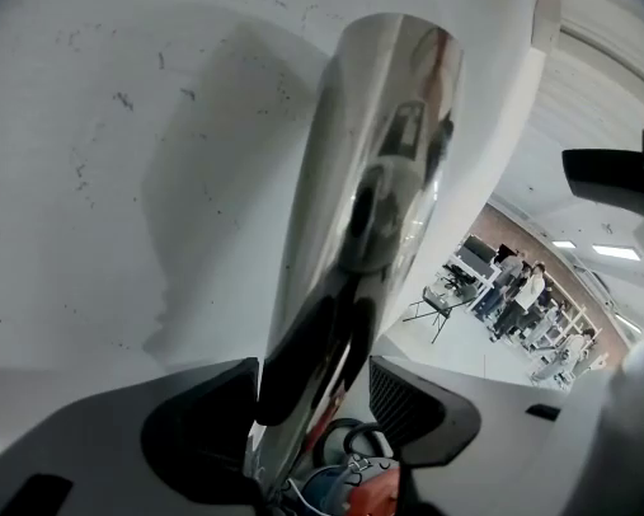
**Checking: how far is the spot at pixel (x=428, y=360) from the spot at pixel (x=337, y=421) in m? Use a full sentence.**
Measured in 3D, the distance from the spot at pixel (x=428, y=360) to the spot at pixel (x=337, y=421) is 1.6 m.

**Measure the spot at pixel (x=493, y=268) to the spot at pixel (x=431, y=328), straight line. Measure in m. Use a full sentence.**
distance from the spot at pixel (x=493, y=268) to the spot at pixel (x=431, y=328) is roughly 1.9 m

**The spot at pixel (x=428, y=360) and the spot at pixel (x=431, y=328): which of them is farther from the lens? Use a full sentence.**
Ranking the spot at pixel (x=428, y=360) and the spot at pixel (x=431, y=328) by depth, the farther comes out as the spot at pixel (x=431, y=328).

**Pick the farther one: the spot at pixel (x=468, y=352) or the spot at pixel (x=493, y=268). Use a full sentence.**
From the camera's viewpoint, the farther of the spot at pixel (x=468, y=352) and the spot at pixel (x=493, y=268) is the spot at pixel (x=493, y=268).

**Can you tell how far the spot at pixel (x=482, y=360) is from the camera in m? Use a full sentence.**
The camera sees the spot at pixel (x=482, y=360) at a depth of 2.1 m.

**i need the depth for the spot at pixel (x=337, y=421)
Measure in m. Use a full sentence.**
The spot at pixel (x=337, y=421) sits 0.7 m from the camera.

